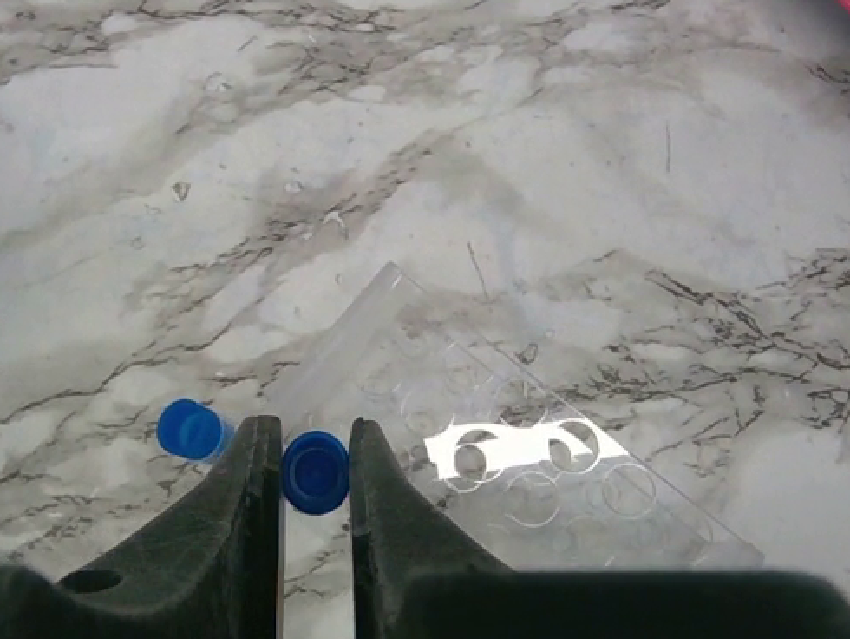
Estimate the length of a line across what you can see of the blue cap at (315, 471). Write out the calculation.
Actual size ≈ 1.5 cm
Edge pixels: (315, 431), (315, 514)
Size in the image = 514 - 431 = 83 px
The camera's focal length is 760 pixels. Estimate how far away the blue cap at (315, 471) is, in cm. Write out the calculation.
Depth = focal length * actual size / size in the image = 760 * 1.5 / 83 = 13.7 cm
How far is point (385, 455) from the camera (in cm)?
12.1
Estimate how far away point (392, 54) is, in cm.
28.5
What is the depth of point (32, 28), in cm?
29.8
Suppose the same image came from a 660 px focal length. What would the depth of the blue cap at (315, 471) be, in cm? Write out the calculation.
Depth = focal length * actual size / size in the image = 660 * 1.5 / 83 = 11.9 cm
